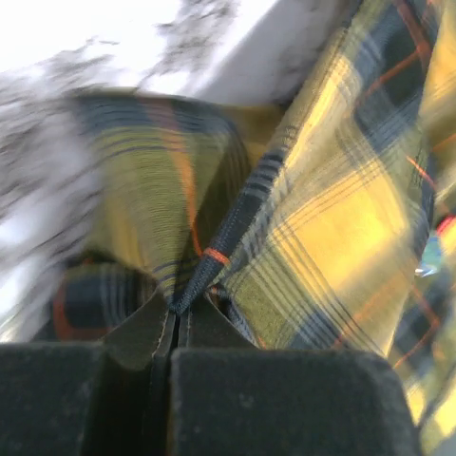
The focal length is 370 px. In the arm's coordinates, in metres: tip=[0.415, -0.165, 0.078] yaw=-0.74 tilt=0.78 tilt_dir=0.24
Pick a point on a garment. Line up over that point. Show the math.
Garment: at (297, 218)
Spot straight below the gripper: (136, 244)
Error right in the picture ≈ 0.062 m
Error up in the picture ≈ 0.018 m
Picture right, in the arm's axes = (cos(yaw), sin(yaw)) = (cos(-0.74), sin(-0.74)) = (0.738, -0.674)
Picture up, in the arm's axes = (-sin(yaw), cos(yaw)) = (0.674, 0.738)
Move = error right × picture right + error up × picture up = 0.062 × (0.738, -0.674) + 0.018 × (0.674, 0.738) = (0.058, -0.029) m
Goal = tip + move = (0.415, -0.165) + (0.058, -0.029) = (0.473, -0.194) m
Length of the move = √(0.058² + (-0.029)²) = 0.065 m
Already lined up (within 0.02 m)? 0.065 ≥ 0.02, so no
